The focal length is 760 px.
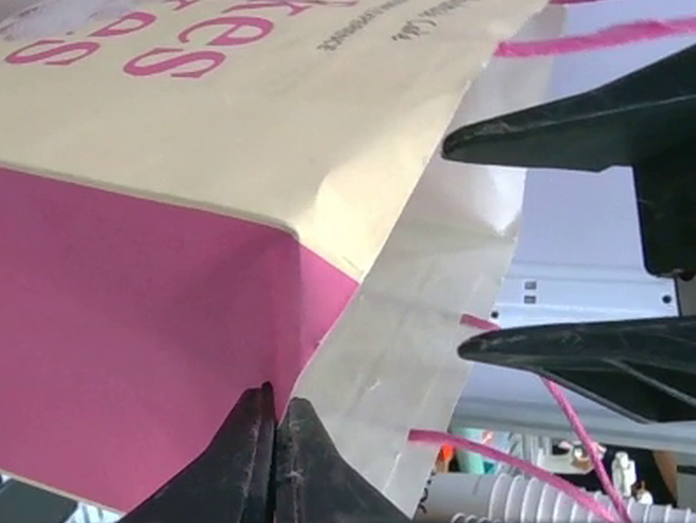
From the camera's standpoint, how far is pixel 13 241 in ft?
0.476

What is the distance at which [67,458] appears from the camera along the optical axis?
0.600 ft

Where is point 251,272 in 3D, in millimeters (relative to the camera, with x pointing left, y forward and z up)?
(16, 126, -2)

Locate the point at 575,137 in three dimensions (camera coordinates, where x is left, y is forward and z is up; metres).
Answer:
(-0.064, 0.222, 0.035)

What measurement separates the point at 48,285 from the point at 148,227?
3.3 cm

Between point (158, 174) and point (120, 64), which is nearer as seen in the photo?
point (158, 174)

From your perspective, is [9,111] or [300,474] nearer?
[300,474]

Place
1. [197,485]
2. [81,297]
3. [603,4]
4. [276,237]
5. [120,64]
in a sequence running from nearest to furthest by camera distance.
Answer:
[197,485]
[276,237]
[81,297]
[120,64]
[603,4]

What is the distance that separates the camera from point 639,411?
23.9 cm

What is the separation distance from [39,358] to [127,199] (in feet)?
0.190

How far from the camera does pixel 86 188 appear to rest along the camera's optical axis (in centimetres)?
13.0

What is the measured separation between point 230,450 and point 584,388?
0.152m

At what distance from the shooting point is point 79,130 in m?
0.145

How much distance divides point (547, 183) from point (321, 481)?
0.811 metres

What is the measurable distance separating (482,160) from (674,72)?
5.5 cm

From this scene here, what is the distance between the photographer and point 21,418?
18.1 cm

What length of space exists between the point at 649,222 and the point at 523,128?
68 mm

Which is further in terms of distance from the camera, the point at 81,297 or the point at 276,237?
the point at 81,297

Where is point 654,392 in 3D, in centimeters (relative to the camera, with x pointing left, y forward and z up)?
(-9.2, 23.6, -4.0)

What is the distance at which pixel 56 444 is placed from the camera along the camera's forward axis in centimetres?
18.2

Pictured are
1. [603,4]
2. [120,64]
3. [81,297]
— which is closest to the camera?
[81,297]

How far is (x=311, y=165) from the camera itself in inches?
5.27

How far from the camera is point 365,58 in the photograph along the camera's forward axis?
18.5 centimetres
